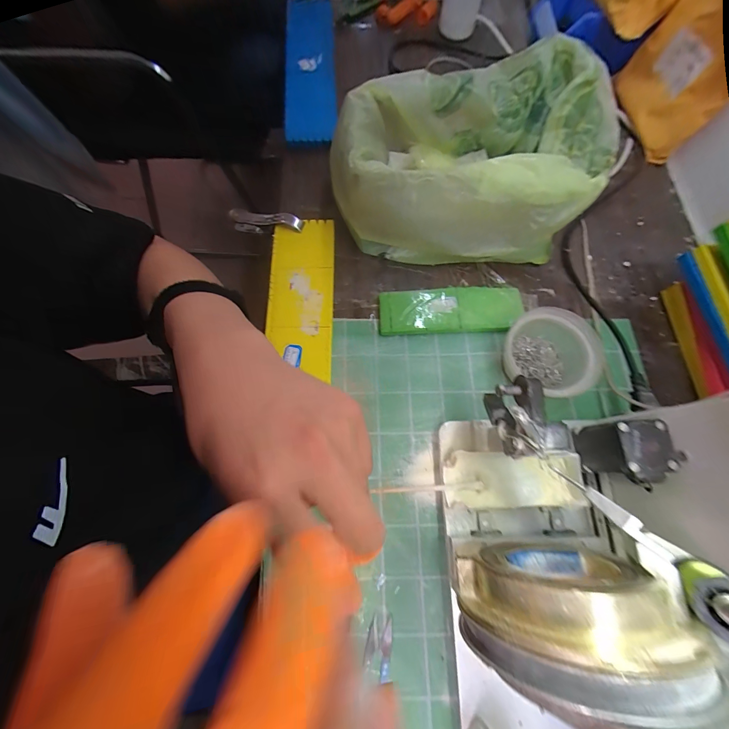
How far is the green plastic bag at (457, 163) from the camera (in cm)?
39.2
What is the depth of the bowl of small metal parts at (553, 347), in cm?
35.8
